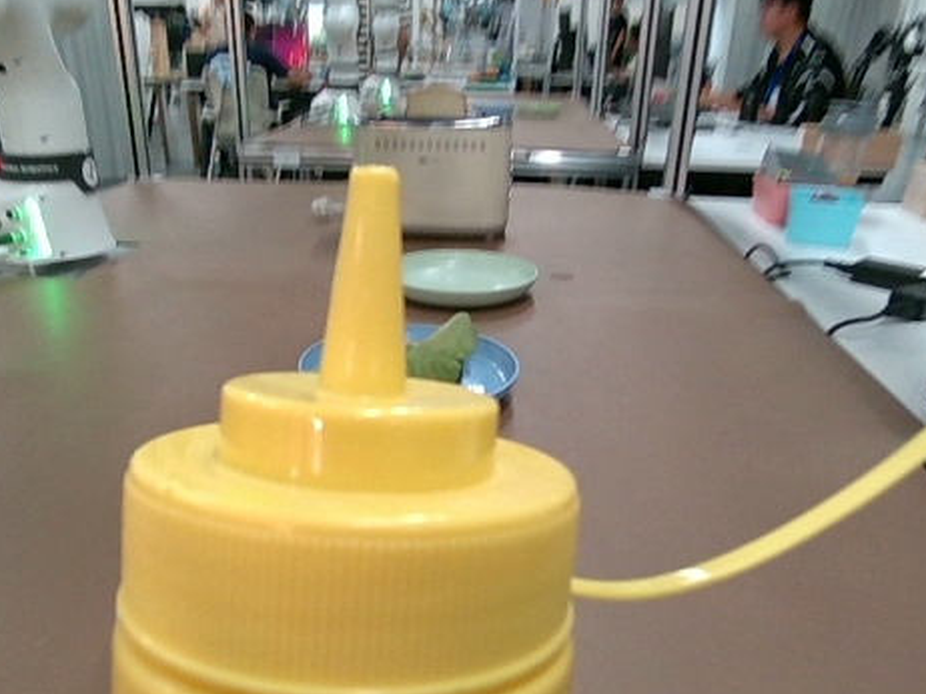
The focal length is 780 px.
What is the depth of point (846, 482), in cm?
55.9
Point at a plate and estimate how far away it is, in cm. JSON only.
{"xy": [439, 271], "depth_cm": 101.5}
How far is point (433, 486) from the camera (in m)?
0.08
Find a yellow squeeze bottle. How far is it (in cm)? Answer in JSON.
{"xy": [341, 642], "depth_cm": 7.3}
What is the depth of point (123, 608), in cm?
8.4
